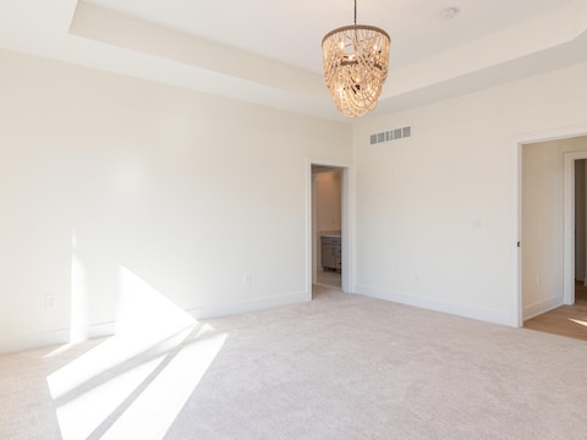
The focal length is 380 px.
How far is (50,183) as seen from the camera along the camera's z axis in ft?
12.5

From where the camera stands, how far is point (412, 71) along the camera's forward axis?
181 inches

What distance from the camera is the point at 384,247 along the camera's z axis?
5798mm

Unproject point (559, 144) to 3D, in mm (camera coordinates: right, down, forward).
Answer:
(3653, -1033, 5100)

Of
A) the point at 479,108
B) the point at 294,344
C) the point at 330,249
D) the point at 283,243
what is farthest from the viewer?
the point at 330,249

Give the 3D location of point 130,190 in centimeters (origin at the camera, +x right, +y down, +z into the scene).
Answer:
(-176, -32, 425)

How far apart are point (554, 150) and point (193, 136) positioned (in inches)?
187

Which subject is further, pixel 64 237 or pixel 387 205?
pixel 387 205

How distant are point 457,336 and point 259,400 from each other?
2.34 m

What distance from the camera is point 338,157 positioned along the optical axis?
608cm

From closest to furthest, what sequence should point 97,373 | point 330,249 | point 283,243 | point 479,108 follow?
point 97,373, point 479,108, point 283,243, point 330,249

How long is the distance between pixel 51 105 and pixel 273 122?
2567mm

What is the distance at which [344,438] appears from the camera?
7.12 feet

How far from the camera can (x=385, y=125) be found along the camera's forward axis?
5746 mm

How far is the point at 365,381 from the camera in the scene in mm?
2895

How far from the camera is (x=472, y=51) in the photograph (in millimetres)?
3981

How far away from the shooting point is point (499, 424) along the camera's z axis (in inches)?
89.0

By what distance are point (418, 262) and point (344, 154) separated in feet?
6.82

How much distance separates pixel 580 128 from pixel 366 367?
10.5 feet

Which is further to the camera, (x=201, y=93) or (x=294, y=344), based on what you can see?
(x=201, y=93)

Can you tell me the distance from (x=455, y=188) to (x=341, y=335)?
241cm

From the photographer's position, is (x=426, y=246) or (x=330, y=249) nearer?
(x=426, y=246)

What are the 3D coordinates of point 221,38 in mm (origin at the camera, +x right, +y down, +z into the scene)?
(-730, -1872, 4001)
